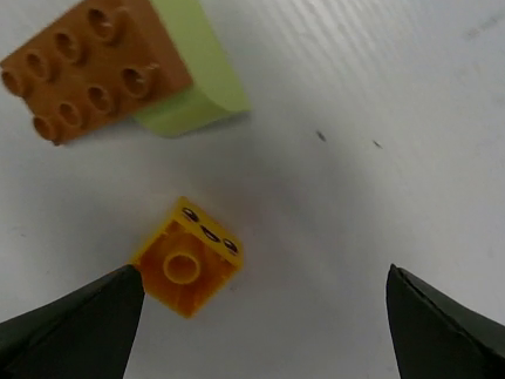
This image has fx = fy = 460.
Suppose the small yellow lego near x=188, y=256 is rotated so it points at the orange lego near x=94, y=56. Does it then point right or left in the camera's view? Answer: Left
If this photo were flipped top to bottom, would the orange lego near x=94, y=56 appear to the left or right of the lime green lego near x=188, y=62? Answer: Left
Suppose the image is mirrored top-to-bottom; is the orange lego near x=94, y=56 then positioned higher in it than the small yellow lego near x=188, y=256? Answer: No
